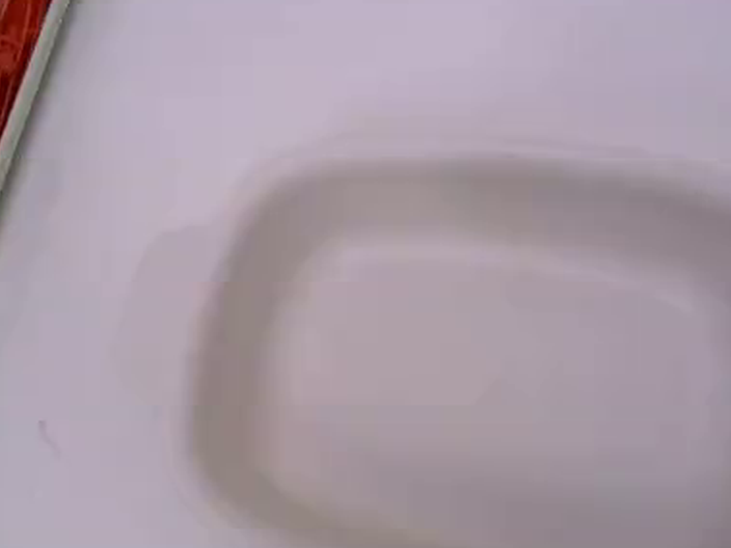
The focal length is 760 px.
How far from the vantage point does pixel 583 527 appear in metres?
0.237

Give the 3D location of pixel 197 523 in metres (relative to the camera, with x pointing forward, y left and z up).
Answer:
(0.261, 0.060, -0.090)

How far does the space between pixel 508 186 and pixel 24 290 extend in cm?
20.1

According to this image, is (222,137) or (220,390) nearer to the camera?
(220,390)

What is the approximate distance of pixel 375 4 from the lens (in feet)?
1.108

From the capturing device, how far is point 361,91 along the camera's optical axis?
32.1cm

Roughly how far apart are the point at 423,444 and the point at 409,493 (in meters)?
0.017

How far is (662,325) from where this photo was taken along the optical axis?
25.8 centimetres

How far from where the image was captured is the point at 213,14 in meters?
0.352

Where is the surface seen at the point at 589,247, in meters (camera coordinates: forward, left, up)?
(0.269, -0.077, 0.008)

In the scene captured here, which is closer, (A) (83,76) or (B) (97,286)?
(B) (97,286)

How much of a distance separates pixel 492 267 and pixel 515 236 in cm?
1.3

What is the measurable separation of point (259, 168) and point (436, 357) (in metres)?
0.111

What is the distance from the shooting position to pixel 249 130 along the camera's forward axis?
0.323m

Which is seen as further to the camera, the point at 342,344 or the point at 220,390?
the point at 342,344

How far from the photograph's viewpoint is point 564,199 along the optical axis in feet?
0.854

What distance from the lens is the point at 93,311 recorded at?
0.302 metres
